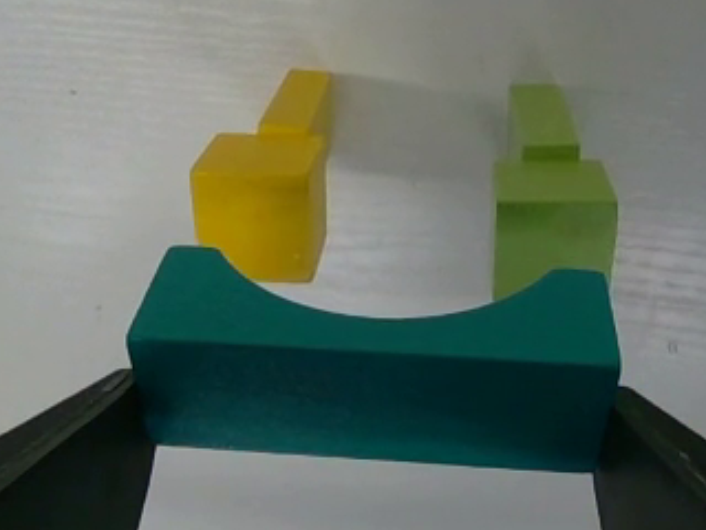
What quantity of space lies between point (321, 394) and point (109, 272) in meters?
0.162

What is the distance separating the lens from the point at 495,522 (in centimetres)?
31.1

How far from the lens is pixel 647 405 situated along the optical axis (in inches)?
4.96

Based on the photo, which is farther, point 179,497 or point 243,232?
point 179,497

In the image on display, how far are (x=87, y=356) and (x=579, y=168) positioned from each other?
0.600 feet

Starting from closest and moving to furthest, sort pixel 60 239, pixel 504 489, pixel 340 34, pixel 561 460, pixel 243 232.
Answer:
pixel 561 460 < pixel 243 232 < pixel 340 34 < pixel 60 239 < pixel 504 489

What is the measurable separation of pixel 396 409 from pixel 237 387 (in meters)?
0.025

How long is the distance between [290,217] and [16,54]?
118 millimetres

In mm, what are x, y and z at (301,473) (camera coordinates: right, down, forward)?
(-18, 75, 310)

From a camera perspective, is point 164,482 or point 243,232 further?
point 164,482

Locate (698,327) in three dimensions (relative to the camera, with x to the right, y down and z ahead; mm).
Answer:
(109, 20, 266)

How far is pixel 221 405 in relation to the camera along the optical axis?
0.140 m

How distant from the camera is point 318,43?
0.789 feet

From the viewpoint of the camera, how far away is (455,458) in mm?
142

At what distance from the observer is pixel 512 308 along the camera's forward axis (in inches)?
5.51

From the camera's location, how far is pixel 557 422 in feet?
0.445

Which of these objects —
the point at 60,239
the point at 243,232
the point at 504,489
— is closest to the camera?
the point at 243,232

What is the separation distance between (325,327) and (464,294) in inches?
5.50

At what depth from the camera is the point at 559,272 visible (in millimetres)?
147

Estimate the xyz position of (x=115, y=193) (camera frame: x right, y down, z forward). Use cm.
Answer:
(-7.1, -2.1, 26.8)

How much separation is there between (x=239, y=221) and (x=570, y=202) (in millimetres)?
69

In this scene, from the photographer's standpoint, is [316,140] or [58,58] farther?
[58,58]

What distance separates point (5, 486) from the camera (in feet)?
0.312
